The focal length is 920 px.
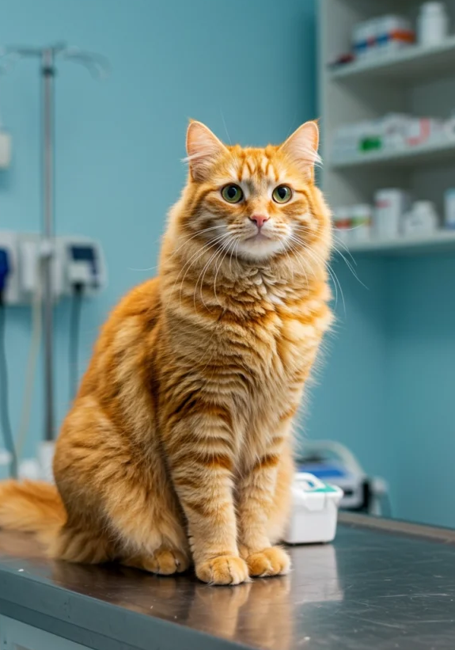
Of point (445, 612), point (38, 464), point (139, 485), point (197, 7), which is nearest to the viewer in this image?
point (445, 612)

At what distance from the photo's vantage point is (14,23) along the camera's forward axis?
276cm

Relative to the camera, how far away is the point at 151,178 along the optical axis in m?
3.07

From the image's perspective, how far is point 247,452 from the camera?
131cm

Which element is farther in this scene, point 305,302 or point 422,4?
point 422,4

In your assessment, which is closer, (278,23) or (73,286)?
(73,286)

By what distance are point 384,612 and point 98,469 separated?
1.45 feet

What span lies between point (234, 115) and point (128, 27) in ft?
1.60

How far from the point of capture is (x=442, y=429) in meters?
3.46

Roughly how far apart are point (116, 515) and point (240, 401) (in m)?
0.23

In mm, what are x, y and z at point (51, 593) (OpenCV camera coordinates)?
(-220, 336, 1154)

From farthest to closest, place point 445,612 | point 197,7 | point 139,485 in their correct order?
point 197,7 > point 139,485 > point 445,612

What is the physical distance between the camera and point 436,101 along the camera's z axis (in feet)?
11.2

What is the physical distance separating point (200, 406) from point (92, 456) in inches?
7.4

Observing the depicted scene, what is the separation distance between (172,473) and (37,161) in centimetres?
176

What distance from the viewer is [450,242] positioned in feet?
9.96

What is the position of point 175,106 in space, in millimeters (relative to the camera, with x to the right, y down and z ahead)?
(-177, -740, 3122)

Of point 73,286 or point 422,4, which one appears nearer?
point 73,286

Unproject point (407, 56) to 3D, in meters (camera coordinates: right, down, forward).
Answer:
(0.60, -0.90, 3.08)

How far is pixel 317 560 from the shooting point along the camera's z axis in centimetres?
136

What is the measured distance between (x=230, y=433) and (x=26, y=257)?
155 centimetres

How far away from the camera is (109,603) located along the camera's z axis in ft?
3.51

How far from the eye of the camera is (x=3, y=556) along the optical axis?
1.37 meters
